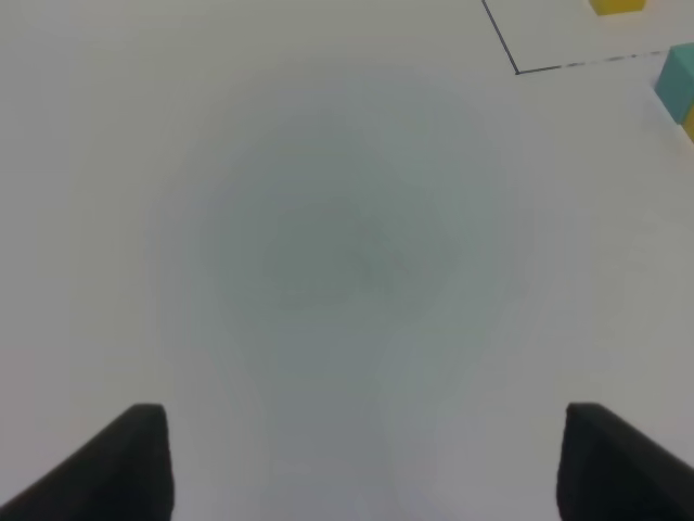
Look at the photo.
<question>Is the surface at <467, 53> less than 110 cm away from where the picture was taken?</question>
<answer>Yes.</answer>
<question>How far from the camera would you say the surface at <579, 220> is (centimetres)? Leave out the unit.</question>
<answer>43.6</answer>
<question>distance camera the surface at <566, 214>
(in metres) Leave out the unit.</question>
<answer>0.439</answer>
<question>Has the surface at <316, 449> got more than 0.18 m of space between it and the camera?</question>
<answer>Yes.</answer>
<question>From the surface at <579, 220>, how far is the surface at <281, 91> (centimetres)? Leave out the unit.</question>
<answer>23.9</answer>
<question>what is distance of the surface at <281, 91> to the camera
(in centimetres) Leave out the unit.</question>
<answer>50.5</answer>
